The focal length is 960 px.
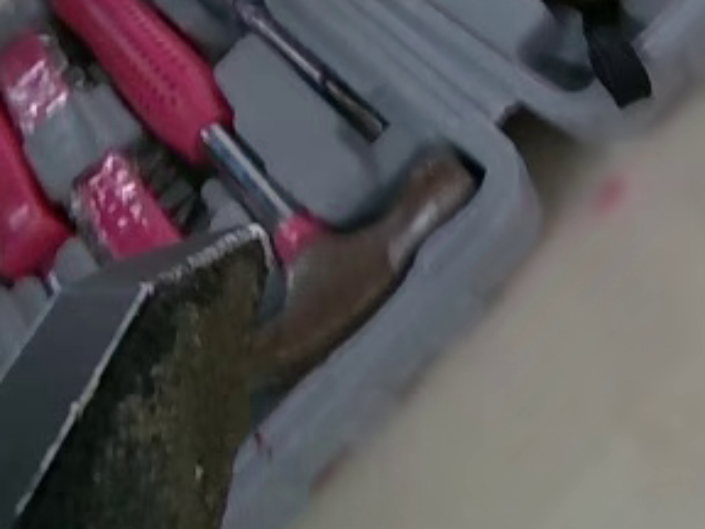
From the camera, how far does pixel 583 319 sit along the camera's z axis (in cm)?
18.7

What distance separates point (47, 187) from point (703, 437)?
0.19m

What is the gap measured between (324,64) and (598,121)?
0.255 ft

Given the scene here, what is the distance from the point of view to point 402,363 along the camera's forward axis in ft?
0.65

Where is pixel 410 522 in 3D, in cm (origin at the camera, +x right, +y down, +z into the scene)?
(1.2, 5.2, 19.5)

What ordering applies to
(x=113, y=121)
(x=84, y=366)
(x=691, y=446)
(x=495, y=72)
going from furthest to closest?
(x=113, y=121), (x=495, y=72), (x=691, y=446), (x=84, y=366)

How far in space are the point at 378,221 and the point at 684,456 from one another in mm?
82

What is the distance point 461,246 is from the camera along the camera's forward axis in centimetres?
19.2

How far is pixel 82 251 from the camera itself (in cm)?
25.9

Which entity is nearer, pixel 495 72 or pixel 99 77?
pixel 495 72

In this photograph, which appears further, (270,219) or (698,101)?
(270,219)

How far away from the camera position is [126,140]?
27.0 cm

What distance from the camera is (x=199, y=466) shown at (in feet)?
0.27

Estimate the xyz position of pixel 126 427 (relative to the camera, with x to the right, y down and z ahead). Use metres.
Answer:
(-0.015, 0.011, 0.070)

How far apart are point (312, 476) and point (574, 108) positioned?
0.09 meters

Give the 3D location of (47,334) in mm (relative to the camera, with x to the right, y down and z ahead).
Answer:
(-21, 5, 72)

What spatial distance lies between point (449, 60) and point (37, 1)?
0.17 metres

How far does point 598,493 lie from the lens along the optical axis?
174mm

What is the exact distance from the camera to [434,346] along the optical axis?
200mm

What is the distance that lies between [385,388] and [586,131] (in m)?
0.07

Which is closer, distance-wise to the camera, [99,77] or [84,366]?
[84,366]

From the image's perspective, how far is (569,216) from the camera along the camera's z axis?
19.7 centimetres

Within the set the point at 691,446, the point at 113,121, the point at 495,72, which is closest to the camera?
the point at 691,446
